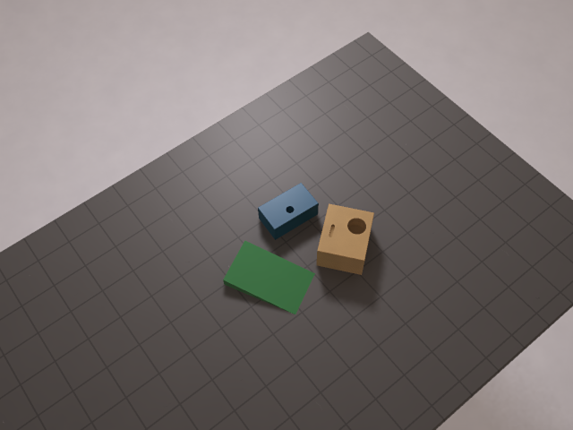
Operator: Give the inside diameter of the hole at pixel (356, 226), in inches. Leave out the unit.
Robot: 1
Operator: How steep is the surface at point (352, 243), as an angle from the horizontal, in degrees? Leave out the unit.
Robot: 0
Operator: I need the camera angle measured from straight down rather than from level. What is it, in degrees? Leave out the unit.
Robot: 31
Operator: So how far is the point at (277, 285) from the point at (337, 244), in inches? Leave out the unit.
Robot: 3
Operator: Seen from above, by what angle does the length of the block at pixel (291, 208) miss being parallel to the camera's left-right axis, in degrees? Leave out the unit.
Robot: 34
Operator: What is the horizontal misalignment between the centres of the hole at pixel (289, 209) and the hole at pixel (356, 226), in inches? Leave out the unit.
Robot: 3
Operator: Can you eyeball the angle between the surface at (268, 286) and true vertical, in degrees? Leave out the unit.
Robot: 82
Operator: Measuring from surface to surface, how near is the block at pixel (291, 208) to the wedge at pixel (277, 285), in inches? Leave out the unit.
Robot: 1
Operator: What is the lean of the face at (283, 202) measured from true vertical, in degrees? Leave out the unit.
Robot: 89
